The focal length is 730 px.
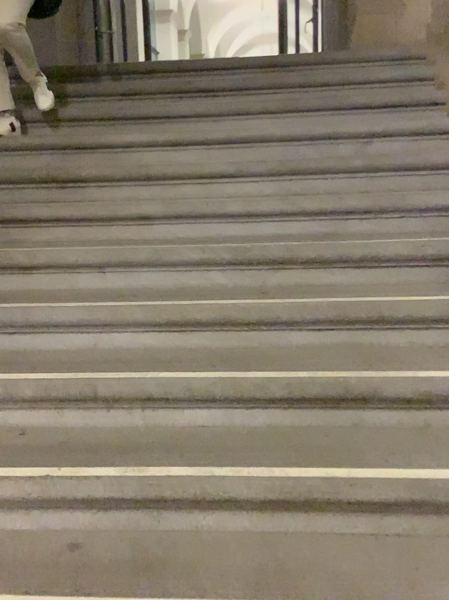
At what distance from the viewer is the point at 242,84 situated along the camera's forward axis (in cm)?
409

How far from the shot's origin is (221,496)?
69.1 inches

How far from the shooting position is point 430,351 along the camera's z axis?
6.99ft

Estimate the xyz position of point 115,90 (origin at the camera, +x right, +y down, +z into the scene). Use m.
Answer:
(-0.61, -1.17, 4.11)

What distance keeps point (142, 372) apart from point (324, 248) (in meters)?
0.86

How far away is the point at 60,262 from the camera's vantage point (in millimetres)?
2707

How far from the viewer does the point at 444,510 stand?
5.65ft

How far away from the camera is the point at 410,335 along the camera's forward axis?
2.21m

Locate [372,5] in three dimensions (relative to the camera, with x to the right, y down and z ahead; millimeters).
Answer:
(885, -1756, 4368)

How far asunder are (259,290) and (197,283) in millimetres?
220

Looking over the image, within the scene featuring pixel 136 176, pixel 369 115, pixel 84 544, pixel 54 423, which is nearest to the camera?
pixel 84 544

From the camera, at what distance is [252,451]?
1.89 metres

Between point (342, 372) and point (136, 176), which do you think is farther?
point (136, 176)

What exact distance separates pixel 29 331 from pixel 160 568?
1034mm

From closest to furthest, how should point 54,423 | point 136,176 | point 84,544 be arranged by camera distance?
point 84,544 → point 54,423 → point 136,176

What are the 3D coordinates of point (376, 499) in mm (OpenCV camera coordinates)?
(360, 473, 1724)

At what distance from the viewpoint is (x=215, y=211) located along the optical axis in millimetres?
2963

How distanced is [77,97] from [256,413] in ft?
8.65

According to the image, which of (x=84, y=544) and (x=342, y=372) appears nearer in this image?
(x=84, y=544)

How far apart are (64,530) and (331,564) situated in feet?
2.14

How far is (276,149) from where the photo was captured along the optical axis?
3.46 metres

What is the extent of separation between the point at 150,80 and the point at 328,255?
2099 millimetres
